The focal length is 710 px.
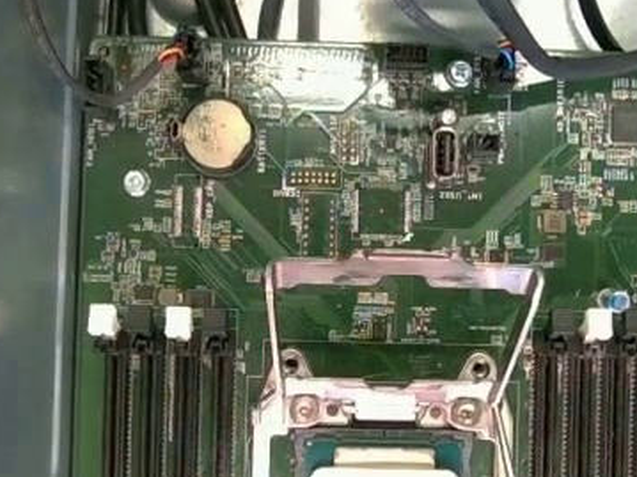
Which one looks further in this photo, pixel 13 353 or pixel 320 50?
pixel 320 50

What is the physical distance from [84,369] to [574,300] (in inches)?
5.72

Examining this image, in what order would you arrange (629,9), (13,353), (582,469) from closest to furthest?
1. (13,353)
2. (582,469)
3. (629,9)

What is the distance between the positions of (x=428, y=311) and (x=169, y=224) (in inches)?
3.17

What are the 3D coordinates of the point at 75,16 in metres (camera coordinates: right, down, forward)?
(-0.070, -0.063, 0.209)

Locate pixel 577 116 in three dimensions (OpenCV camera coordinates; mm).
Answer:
(78, -37, 211)

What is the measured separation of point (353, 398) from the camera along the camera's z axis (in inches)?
7.76

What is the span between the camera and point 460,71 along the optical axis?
0.211 m

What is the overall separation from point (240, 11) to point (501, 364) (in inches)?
5.43

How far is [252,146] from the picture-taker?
0.681ft

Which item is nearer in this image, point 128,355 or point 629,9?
point 128,355

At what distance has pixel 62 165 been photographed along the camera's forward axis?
20.4cm

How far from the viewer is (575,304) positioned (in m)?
0.205

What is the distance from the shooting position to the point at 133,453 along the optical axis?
203 millimetres

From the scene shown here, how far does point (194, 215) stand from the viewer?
0.210m

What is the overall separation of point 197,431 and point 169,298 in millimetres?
40

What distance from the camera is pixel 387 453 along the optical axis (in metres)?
0.197

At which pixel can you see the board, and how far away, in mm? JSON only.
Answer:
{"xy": [377, 204], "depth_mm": 210}
